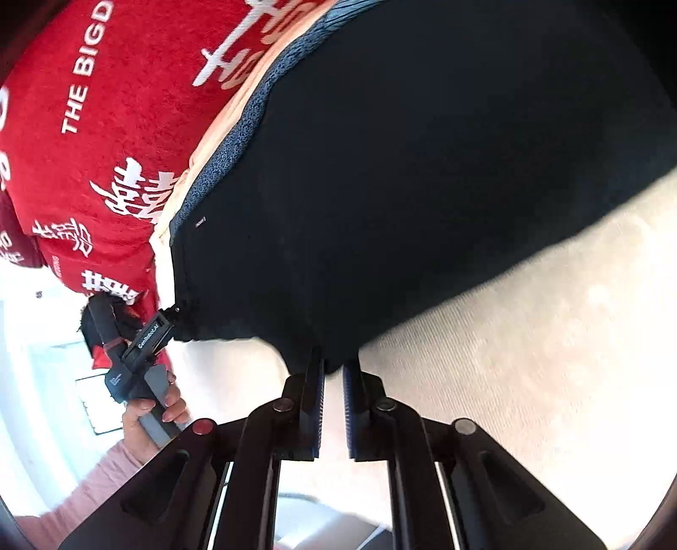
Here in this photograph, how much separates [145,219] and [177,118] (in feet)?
1.01

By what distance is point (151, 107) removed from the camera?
206 millimetres

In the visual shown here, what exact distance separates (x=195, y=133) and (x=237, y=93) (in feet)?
0.28

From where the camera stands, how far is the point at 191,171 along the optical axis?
1.147ft

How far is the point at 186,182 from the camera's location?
0.37 meters

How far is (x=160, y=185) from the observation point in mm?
365

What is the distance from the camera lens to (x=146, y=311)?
93.8cm

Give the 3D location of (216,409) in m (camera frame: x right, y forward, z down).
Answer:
(-0.168, 0.323, 0.175)

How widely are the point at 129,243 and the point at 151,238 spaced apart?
10.1 centimetres

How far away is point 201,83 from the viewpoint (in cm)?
20.1

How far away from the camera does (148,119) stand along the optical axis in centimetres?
22.2

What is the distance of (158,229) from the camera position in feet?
1.62

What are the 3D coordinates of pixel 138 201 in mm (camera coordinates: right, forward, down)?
(-372, 383, -167)

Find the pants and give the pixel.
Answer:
(423, 178)
